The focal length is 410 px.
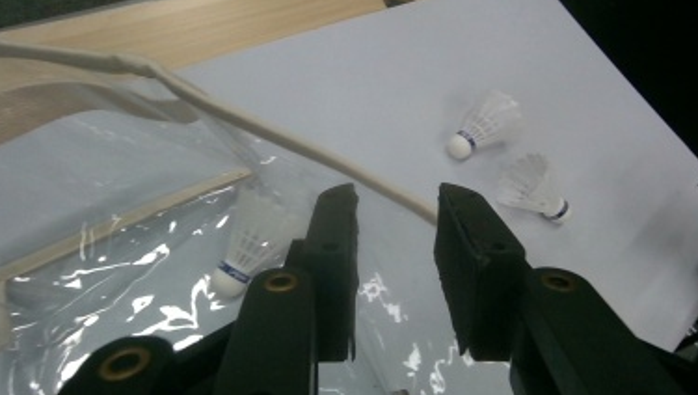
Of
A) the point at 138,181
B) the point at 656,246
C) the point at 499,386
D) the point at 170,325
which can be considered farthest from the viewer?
the point at 656,246

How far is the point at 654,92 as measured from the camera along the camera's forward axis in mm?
614

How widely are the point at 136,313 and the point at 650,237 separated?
0.544 meters

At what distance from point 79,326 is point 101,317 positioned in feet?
0.047

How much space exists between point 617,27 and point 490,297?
2.388 feet

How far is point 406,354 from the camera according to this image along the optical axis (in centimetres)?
34.1

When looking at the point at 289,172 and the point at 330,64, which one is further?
the point at 330,64

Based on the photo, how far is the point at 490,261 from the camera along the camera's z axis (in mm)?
73

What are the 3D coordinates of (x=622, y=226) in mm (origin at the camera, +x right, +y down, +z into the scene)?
(322, 34, 465)

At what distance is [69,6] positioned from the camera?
1088 millimetres

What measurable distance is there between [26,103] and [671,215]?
64.0 cm

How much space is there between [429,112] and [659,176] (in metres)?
0.332

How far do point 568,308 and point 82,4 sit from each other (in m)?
1.393

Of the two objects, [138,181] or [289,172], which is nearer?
[138,181]

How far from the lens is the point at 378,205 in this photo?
384 mm

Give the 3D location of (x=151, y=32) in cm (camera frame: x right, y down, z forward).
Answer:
(-19.2, -16.0, 39.3)

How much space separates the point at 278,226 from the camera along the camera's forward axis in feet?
1.123

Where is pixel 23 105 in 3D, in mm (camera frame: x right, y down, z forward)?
(-164, -46, 205)

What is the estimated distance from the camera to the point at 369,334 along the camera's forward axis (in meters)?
0.338

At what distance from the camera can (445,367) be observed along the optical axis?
0.346 meters

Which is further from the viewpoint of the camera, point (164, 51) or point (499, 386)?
point (164, 51)

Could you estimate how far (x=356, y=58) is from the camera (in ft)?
1.440

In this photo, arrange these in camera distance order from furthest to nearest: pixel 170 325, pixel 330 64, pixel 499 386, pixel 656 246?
pixel 656 246 > pixel 330 64 > pixel 499 386 > pixel 170 325
